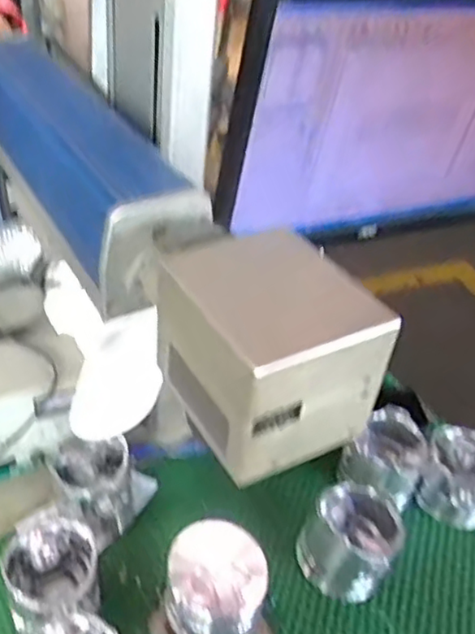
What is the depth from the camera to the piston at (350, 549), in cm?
68.6
